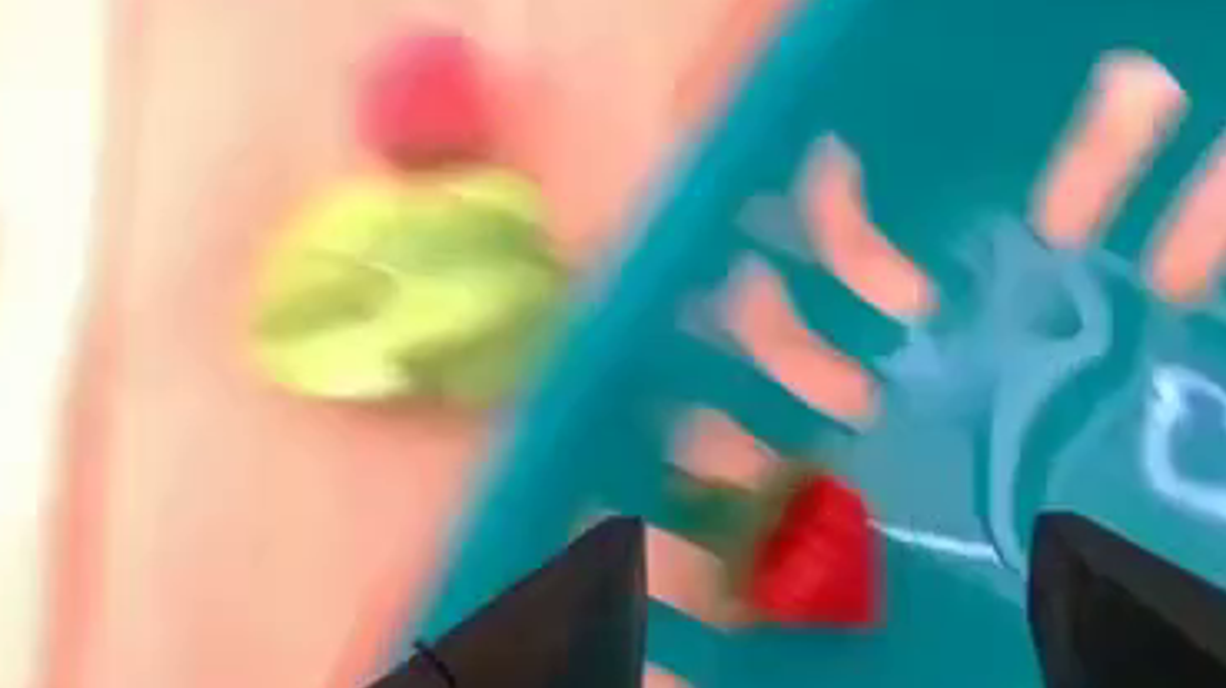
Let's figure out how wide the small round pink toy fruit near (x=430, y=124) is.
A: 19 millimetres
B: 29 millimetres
B
